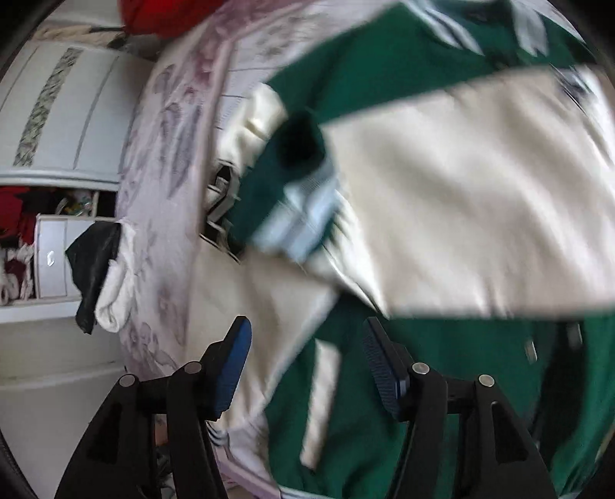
Relative to the surface at (378,102), how far back does the surface at (169,218) sit? Give it in inches.

6.1 inches

Checking: how far is the surface at (141,173) from my camera right now? Give it in inches.

15.4 inches

So how far away from us is the surface at (228,369) in this picture? Give it in inches.

3.0 inches

depth from camera for the surface at (127,268)
Give it in inches.

16.0 inches

Calculate the distance from the surface at (378,102) to the surface at (169,218). Give it in inches.

11.7 inches

